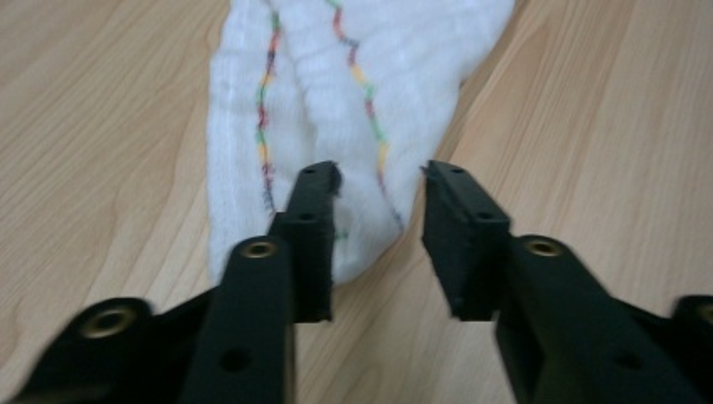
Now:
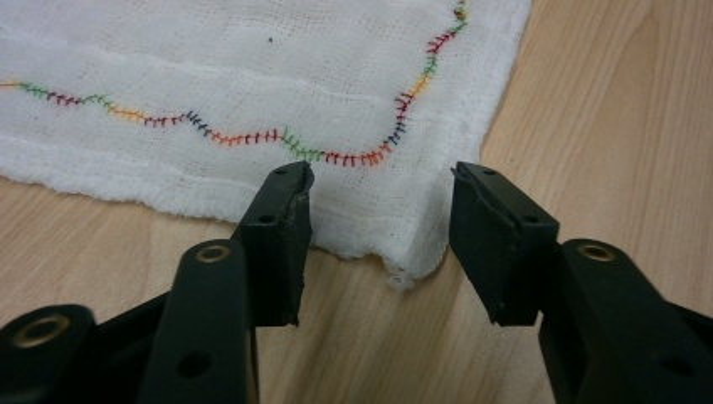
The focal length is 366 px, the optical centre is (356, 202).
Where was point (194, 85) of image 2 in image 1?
[211, 73]
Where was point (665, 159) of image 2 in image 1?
[536, 122]
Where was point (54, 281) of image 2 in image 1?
[115, 189]
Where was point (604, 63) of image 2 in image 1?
[502, 58]
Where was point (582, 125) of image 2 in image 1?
[478, 99]
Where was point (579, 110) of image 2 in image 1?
[478, 90]
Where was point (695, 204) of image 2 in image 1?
[553, 152]
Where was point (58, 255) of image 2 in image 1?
[118, 173]
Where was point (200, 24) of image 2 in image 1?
[219, 35]
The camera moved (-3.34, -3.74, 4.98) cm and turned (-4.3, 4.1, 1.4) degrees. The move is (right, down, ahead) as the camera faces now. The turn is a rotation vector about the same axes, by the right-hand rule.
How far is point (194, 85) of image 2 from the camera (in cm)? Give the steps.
In image 1: (211, 73)
Lens distortion: small
Without the rotation = (211, 73) rotated by (4.3, -4.1, -1.4) degrees = (171, 41)
Shift in y = 41 − 85 = -44 px
Pixels from centre = 41 − 202 = -161 px
Depth = (focal length × move down − pixels from centre × move ahead) / shift = (366 × (-3.74) − (-161) × 4.98) / (-44) = (-1368.84 − (-801.78)) / (-44) = -567.06 / (-44) = 12.9 cm
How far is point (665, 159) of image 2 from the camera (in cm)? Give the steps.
In image 1: (536, 122)
Lens distortion: small
Without the rotation = (536, 122) rotated by (4.3, -4.1, -1.4) degrees = (505, 92)
Shift in x = 505 − 665 = -160 px
Pixels from centre = 505 − 356 = 149 px
Depth = (focal length × move right − pixels from centre × move ahead) / shift = (366 × (-3.34) − 149 × 4.98) / (-160) = (-1222.44 − 742.02) / (-160) = -1964.46 / (-160) = 12.3 cm
